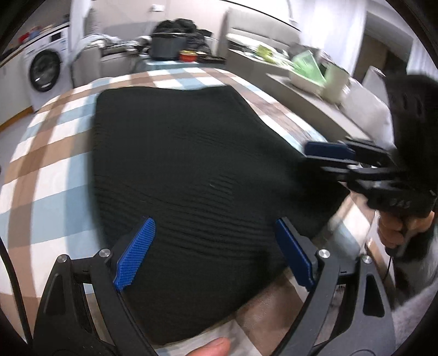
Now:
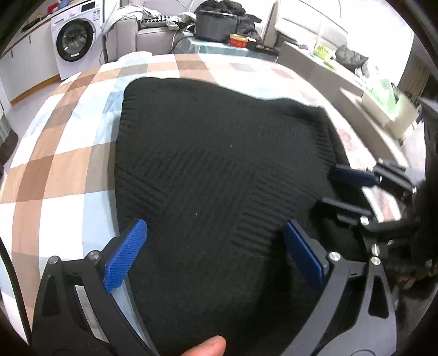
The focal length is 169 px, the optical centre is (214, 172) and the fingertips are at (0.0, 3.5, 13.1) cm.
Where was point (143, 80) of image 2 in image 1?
[112, 91]
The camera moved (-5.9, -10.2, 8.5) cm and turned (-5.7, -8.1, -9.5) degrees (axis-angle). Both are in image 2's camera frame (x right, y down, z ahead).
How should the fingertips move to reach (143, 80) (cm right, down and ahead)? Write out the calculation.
Match in image 1: (112, 91)
Lens distortion: too large to triangulate
Depth ≈ 19.3 cm
Right of the camera ≈ -9.8 cm
Down from the camera ≈ -12.7 cm
From the fingertips = (right, down, depth) − fingertips = (-9.8, -12.7, 19.3) − (0.0, 3.5, 13.1) = (-9.8, -16.2, 6.2) cm
Between the fingers? no
